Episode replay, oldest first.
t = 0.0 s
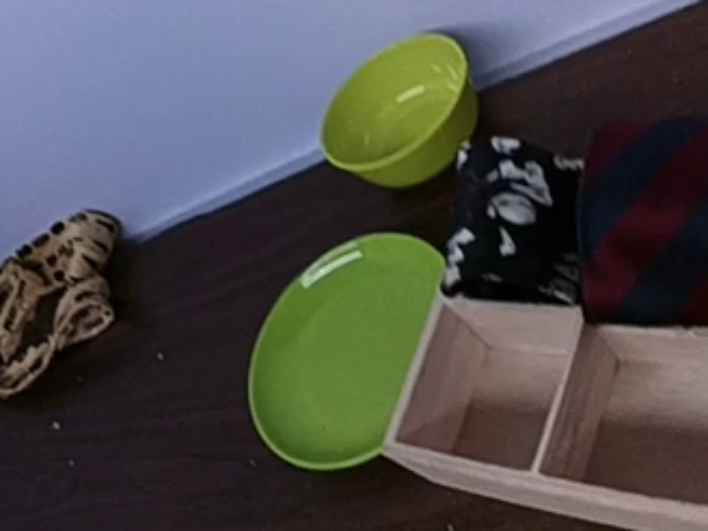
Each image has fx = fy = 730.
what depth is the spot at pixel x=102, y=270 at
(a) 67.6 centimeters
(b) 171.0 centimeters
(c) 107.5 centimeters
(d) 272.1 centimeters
(a) 67.6 centimeters

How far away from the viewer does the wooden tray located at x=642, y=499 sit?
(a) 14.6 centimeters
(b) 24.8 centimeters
(b) 24.8 centimeters

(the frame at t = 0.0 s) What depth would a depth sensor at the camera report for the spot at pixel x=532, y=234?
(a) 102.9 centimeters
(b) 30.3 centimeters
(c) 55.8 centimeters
(b) 30.3 centimeters

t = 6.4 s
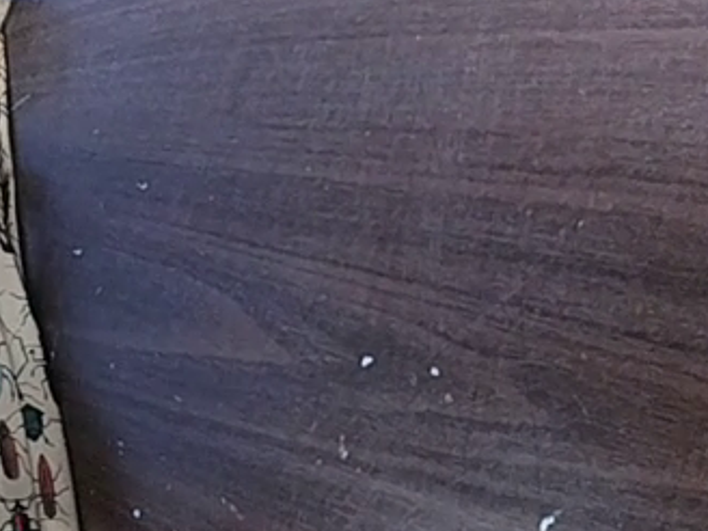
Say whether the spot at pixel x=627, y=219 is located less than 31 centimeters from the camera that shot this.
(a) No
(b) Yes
(b) Yes

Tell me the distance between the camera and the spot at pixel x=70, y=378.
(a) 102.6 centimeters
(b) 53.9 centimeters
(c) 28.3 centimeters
(c) 28.3 centimeters

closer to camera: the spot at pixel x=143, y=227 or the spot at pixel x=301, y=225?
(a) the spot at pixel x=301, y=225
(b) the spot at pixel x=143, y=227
(a) the spot at pixel x=301, y=225

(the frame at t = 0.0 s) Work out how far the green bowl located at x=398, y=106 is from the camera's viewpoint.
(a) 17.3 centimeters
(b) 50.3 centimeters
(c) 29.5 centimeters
(b) 50.3 centimeters

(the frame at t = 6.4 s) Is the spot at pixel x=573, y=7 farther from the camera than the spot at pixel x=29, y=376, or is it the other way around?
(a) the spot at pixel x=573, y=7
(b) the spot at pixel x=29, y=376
(b) the spot at pixel x=29, y=376

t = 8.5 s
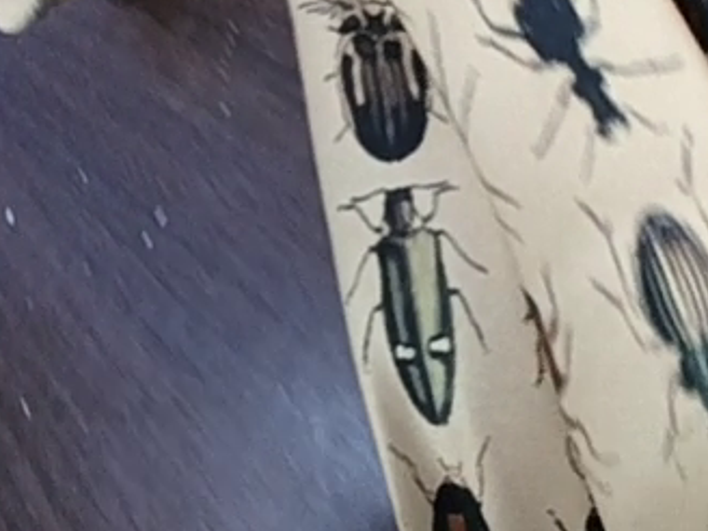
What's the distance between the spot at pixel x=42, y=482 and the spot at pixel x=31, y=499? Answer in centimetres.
0.8 centimeters

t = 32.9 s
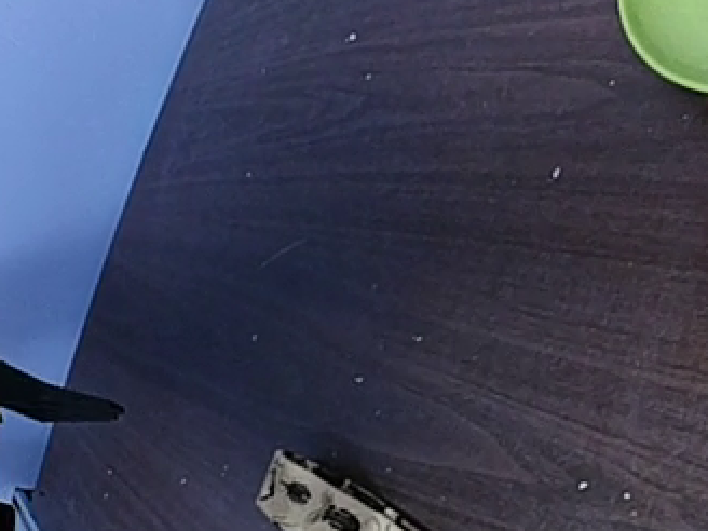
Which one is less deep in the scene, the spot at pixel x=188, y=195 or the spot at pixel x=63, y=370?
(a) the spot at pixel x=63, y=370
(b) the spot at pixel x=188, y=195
(b) the spot at pixel x=188, y=195

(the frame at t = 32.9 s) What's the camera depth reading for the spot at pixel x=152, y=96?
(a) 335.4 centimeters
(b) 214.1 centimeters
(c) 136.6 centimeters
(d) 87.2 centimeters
(d) 87.2 centimeters

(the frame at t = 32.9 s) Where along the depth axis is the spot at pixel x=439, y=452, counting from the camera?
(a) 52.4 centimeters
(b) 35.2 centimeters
(b) 35.2 centimeters

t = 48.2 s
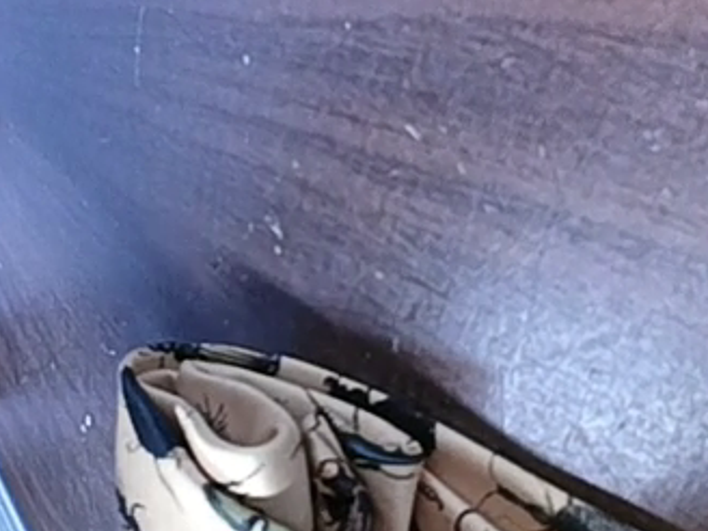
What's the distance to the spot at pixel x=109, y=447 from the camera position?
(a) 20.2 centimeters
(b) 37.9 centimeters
(a) 20.2 centimeters

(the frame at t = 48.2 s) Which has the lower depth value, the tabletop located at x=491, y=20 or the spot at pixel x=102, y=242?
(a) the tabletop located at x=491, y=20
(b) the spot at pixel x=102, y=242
(a) the tabletop located at x=491, y=20

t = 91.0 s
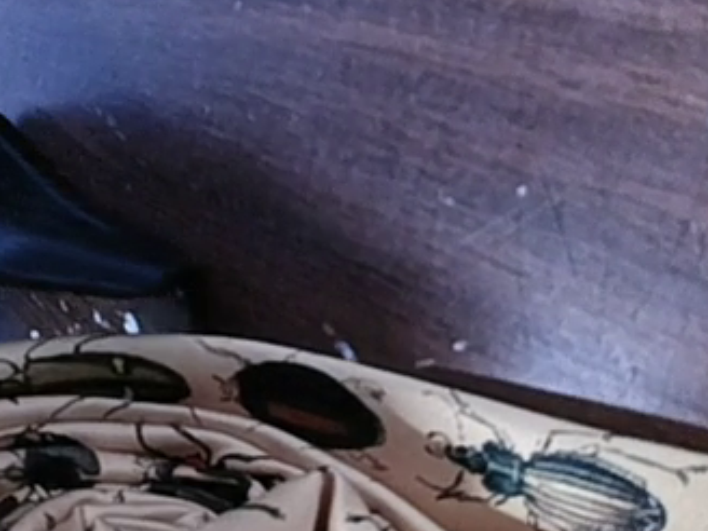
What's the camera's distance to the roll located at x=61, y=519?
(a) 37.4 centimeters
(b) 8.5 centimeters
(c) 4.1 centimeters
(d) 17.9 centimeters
(b) 8.5 centimeters

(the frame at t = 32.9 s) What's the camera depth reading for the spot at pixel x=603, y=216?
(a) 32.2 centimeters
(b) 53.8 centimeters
(a) 32.2 centimeters

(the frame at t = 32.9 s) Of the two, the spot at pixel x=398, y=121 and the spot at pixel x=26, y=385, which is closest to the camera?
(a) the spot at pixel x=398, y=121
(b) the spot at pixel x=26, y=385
(b) the spot at pixel x=26, y=385

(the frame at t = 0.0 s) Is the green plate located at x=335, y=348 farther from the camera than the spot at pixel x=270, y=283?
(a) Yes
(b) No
(b) No

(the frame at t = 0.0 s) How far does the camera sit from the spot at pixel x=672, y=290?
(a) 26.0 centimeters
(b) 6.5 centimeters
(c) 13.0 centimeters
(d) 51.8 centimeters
(a) 26.0 centimeters

